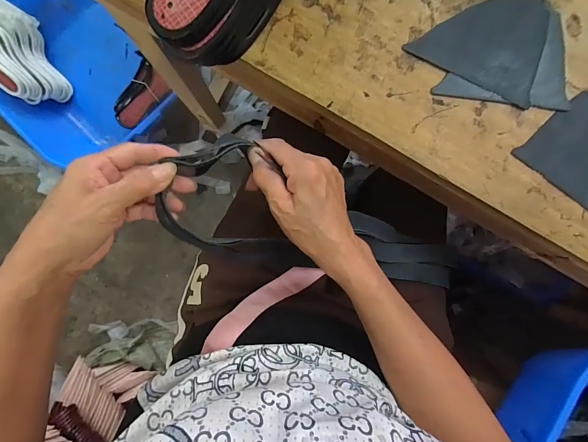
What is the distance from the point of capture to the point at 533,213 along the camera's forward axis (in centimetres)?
33.7

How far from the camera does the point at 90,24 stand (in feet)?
2.98

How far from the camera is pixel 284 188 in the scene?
27.6 centimetres

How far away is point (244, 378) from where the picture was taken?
26.6 cm

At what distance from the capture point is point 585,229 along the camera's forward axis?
33.9cm

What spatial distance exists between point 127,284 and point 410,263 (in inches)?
34.27

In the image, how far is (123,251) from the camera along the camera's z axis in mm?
985

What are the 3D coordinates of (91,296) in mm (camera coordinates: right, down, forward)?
(-622, 231, 984)

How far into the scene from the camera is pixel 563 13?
1.093 ft

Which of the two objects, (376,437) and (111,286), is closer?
(376,437)

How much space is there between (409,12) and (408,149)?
13.7 centimetres

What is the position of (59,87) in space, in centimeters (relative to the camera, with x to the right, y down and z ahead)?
(-66.1, -37.7, 89.0)

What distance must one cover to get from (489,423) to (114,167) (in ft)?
1.25

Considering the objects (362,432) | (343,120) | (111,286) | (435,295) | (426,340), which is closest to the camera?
(362,432)

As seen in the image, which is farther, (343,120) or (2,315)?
(343,120)

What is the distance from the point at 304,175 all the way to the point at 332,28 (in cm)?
16.7

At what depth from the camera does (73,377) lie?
0.78m

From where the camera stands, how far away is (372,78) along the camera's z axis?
32.4 centimetres

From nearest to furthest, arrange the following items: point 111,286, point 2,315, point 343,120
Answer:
point 2,315 → point 343,120 → point 111,286

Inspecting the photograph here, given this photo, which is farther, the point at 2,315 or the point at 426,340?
the point at 426,340

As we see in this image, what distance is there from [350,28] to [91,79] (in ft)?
3.12

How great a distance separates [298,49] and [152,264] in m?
0.85

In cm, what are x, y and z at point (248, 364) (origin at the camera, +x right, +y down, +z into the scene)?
(-4.0, 12.6, 28.7)
